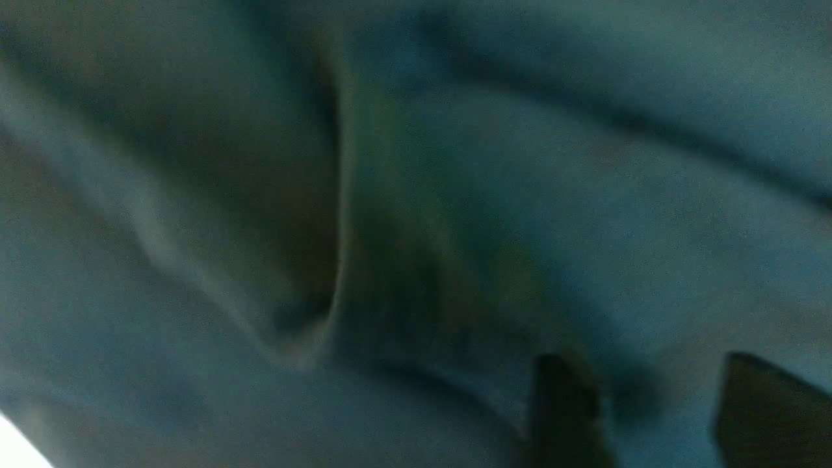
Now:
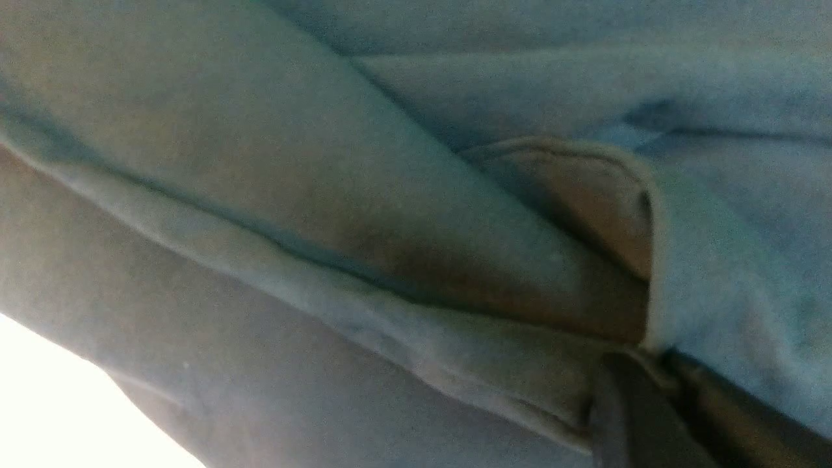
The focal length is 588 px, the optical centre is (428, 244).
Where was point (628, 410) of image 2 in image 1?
on the gripper
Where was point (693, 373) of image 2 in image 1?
on the gripper
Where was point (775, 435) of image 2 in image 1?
on the gripper
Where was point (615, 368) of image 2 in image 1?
on the gripper
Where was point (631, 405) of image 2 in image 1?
on the gripper
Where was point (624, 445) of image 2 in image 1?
on the gripper
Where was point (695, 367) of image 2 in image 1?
on the gripper
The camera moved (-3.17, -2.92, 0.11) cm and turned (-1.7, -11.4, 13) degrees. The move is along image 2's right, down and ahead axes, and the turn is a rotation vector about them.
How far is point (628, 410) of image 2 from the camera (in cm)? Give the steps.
Same point in image 1: it moves with the camera, so can't triangulate
Estimated depth: about 9.1 cm
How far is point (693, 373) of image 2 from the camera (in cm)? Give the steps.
Same point in image 1: it moves with the camera, so can't triangulate
Estimated depth: about 10.0 cm
